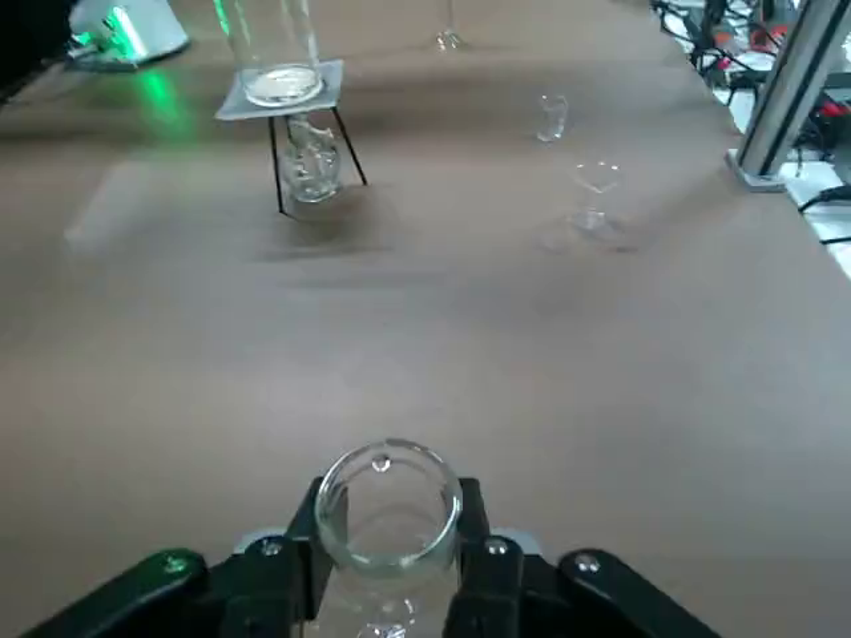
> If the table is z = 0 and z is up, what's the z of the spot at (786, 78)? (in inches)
4.6
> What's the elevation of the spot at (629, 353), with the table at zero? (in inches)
0.0
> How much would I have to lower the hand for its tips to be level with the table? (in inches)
8.5
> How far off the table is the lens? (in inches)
14.5
